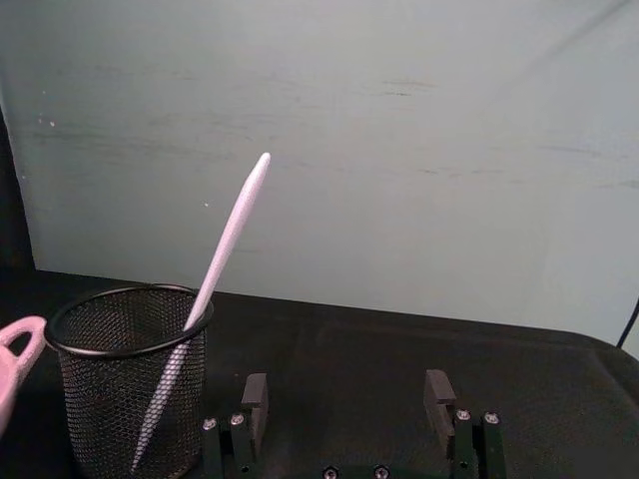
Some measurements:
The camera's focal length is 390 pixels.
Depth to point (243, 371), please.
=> 363 millimeters.
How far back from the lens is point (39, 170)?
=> 824 millimeters.
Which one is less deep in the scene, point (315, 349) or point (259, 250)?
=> Point (315, 349).
